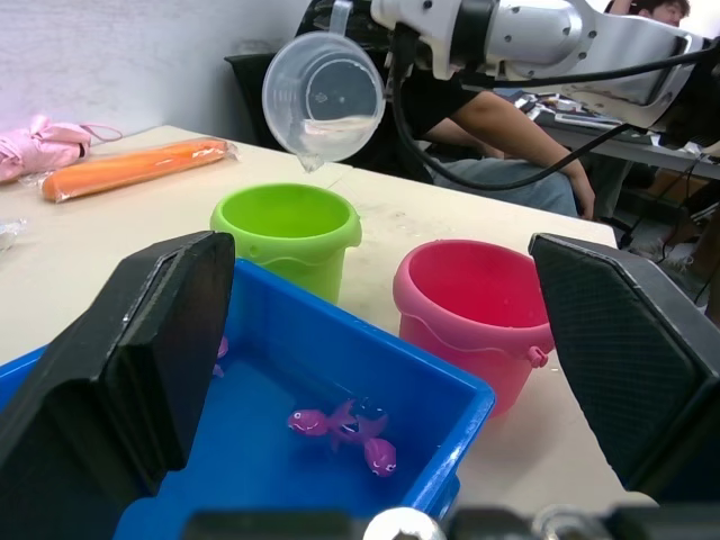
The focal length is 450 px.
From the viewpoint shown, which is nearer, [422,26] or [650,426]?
[650,426]

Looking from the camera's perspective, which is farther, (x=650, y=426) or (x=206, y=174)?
(x=206, y=174)

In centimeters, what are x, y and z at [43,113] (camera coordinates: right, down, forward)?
(-46.7, -23.2, 63.9)

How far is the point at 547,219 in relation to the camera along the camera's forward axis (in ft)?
1.972

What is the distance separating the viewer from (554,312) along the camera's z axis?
0.089 meters

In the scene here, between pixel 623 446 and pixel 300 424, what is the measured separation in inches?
8.34

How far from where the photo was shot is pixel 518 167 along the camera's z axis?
3.085ft

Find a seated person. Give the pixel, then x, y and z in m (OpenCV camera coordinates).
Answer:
[494, 136], at (0.275, -0.280, 0.918)

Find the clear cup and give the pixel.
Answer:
[323, 99]

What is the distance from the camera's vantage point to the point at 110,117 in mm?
736

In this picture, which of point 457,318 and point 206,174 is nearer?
point 457,318

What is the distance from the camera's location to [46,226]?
46.6cm

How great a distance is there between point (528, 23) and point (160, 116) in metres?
0.732

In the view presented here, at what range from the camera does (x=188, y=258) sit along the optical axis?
2.85 inches

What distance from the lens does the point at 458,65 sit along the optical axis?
30.8 centimetres

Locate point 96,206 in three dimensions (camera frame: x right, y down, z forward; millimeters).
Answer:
(-316, -77, 522)

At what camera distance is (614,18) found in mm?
275

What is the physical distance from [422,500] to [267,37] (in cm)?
102.0

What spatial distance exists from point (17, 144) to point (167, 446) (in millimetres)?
674
